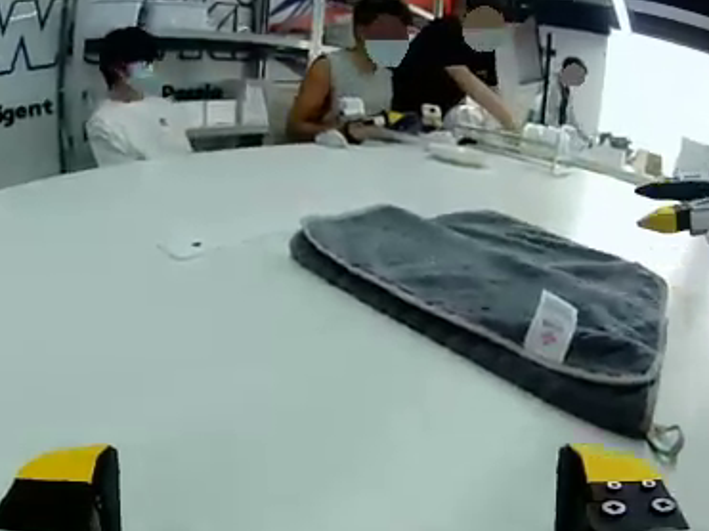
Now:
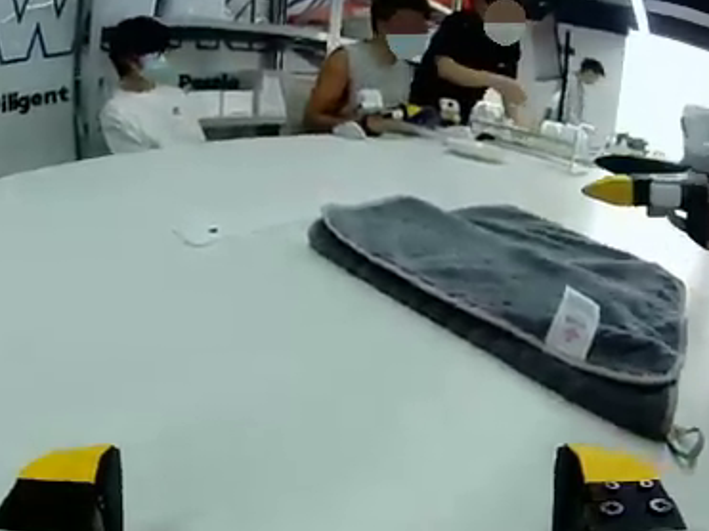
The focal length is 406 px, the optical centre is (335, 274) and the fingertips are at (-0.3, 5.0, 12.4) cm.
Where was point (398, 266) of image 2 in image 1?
[377, 276]
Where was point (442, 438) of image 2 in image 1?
[422, 443]
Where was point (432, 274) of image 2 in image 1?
[411, 282]
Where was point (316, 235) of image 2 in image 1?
[297, 247]
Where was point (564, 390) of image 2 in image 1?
[542, 393]
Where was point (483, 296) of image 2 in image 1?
[461, 303]
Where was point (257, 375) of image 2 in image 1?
[240, 385]
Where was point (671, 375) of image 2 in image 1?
[650, 374]
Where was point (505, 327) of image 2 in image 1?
[482, 333]
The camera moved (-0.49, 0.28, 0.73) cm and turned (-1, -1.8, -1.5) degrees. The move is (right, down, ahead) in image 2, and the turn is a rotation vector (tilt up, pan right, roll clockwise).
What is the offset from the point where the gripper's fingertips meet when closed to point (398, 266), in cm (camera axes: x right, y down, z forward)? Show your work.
Same point in image 1: (377, 276)
Lens distortion: small
With the camera's turn undone = (377, 276) rotated by (1, 1.8, 1.5) degrees = (390, 270)
Parallax in x = 390 - 398 = -8 px, too small to triangulate
Estimated depth ≈ 30.7 cm
Right of the camera = (x - centre x) · depth / focal length = (398 - 335) · 30.7 / 406 = 4.8 cm
Down from the camera = (y - centre y) · depth / focal length = (266 - 274) · 30.7 / 406 = -0.6 cm
Offset = (right, down, depth) - fingertips = (4.8, -0.6, 30.7) - (-0.3, 5.0, 12.4) = (5.1, -5.6, 18.3) cm
Between the fingers? no
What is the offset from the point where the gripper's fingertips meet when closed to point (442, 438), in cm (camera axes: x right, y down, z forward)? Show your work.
Same point in image 1: (422, 443)
Lens distortion: too large to triangulate
Estimated depth ≈ 18.0 cm
Right of the camera ≈ 5.2 cm
Down from the camera ≈ 7.9 cm
Offset = (right, down, depth) - fingertips = (5.2, 7.9, 18.0) - (-0.3, 5.0, 12.4) = (5.5, 2.9, 5.6) cm
Between the fingers? no
